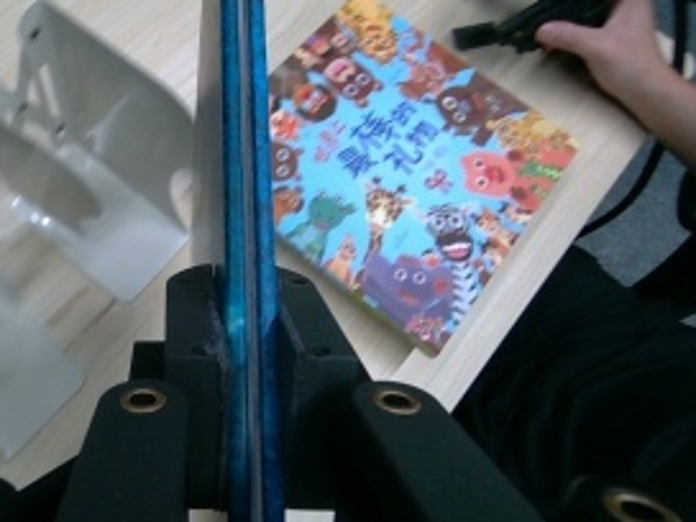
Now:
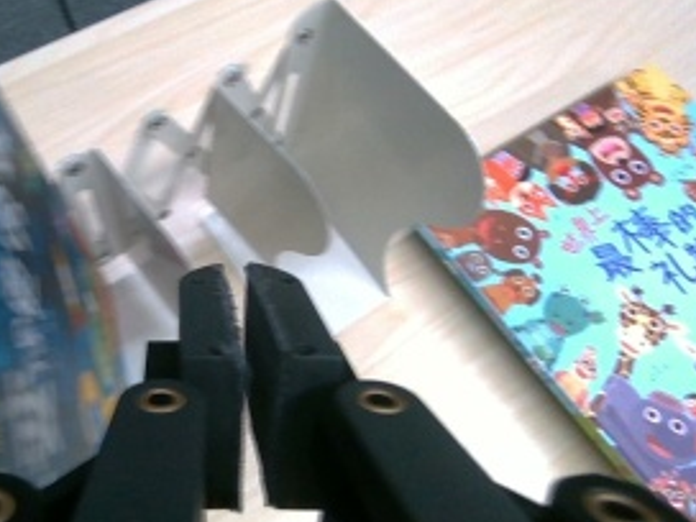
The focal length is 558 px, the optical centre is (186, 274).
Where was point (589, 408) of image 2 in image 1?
[355, 282]
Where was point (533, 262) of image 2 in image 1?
[294, 176]
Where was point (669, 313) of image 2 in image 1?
[402, 191]
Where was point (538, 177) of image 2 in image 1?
[287, 105]
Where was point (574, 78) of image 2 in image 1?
[310, 13]
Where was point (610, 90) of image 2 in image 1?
[333, 20]
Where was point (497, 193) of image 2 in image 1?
hidden
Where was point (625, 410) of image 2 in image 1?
[381, 276]
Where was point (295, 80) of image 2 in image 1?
[46, 70]
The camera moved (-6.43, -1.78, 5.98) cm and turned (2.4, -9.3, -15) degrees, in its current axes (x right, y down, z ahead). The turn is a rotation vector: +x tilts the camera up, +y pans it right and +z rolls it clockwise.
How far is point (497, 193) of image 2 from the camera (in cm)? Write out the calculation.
In image 1: hidden, so can't triangulate
Depth by eye ~ 41.0 cm
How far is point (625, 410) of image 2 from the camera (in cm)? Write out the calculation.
In image 1: (381, 276)
Lens distortion: small
With the camera's turn undone = (381, 276) rotated by (-2.4, 9.3, 15) degrees = (478, 367)
Disparity in x = 478 - 625 = -147 px
Pixels from centre = 478 - 186 = 292 px
Depth = (focal length * move right - pixels from centre * move ahead) / disparity = (558 * (-6.43) - 292 * 5.98) / (-147) = (-3587.94 - 1746.16) / (-147) = -5334.1 / (-147) = 36.3 cm
